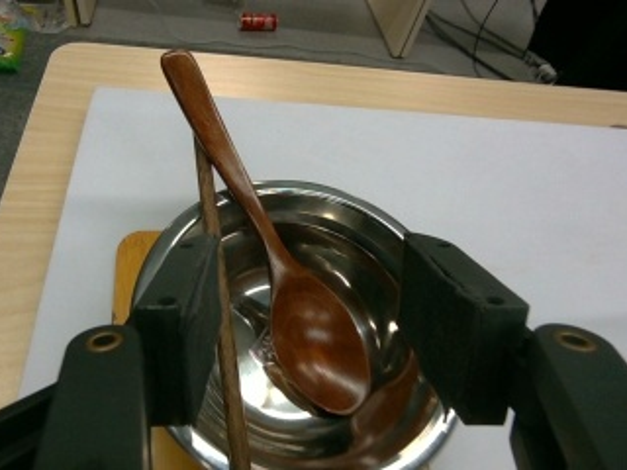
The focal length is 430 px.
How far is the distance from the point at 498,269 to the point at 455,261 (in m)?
0.206

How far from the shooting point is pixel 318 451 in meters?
0.168

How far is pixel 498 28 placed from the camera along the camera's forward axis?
2.059 meters

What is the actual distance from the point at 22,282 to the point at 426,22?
2172 millimetres

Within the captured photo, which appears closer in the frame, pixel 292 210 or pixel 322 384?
pixel 322 384

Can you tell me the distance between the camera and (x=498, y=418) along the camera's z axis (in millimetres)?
79

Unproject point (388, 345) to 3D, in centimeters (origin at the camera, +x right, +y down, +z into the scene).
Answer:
(3.5, 5.2, 20.4)

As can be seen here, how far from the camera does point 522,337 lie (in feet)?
0.248

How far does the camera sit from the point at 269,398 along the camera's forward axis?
0.630ft

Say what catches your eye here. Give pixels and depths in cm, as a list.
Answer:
- dark wooden spoon [306, 324]: 19.2 cm
- thin wooden stick [228, 351]: 13.9 cm
- steel bowl [371, 235]: 21.2 cm

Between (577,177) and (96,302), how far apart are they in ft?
1.173

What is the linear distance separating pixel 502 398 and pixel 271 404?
0.435 feet

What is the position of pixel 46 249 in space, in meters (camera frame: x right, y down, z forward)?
(-0.154, 0.009, 0.231)

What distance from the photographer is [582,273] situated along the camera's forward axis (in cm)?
29.3

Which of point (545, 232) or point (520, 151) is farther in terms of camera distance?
point (520, 151)

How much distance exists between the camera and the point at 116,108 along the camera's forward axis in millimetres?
280

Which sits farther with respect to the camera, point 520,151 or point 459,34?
point 459,34

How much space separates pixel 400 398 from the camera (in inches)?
7.13
